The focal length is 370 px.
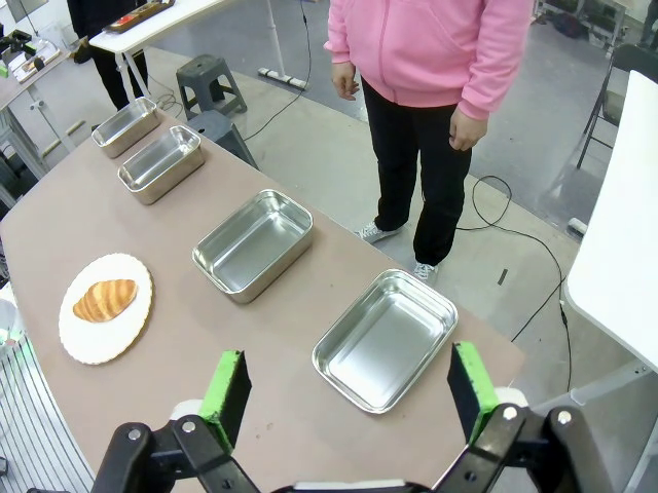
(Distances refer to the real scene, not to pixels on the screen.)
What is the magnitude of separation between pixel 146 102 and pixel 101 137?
0.521 ft

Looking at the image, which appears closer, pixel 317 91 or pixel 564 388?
pixel 564 388

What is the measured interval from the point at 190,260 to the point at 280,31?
3239 millimetres

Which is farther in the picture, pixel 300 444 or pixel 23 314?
pixel 23 314

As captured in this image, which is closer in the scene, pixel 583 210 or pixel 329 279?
pixel 329 279

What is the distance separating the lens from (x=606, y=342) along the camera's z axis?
1268 millimetres

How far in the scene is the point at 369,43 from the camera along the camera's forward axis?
2.482ft

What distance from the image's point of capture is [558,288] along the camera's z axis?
1439 millimetres

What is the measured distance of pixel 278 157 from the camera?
2.102 meters

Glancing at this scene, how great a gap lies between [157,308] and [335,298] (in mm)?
305

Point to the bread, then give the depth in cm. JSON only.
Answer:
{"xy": [106, 299], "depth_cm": 55.6}

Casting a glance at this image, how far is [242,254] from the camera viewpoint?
2.038 ft

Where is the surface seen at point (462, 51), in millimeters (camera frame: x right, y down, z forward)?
(275, -419, 657)

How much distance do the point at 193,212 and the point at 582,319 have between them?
1.564m

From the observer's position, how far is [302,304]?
1.845 ft

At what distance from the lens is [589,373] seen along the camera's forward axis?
1217 mm

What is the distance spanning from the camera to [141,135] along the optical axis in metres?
0.850

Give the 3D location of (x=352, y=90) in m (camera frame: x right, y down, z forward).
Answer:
(0.068, -0.490, 1.042)
